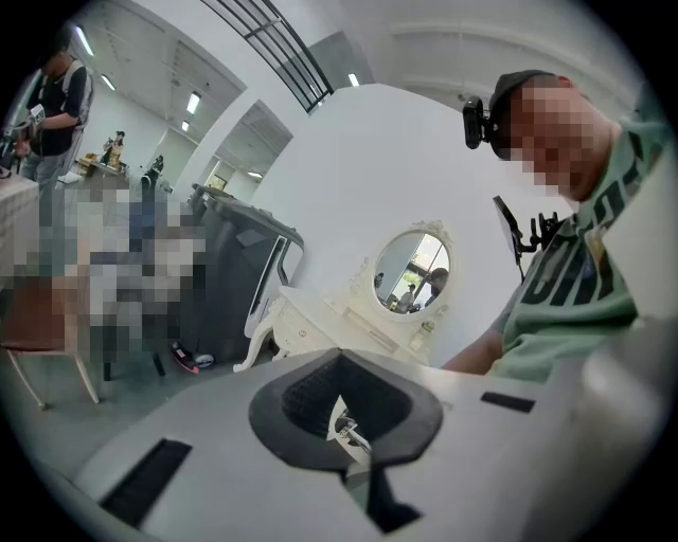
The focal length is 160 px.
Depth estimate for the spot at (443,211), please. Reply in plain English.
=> Approximately 93.0 centimetres.
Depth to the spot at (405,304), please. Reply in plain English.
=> I'd say 97.0 centimetres.
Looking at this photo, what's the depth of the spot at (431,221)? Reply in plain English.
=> 94.1 centimetres or so.
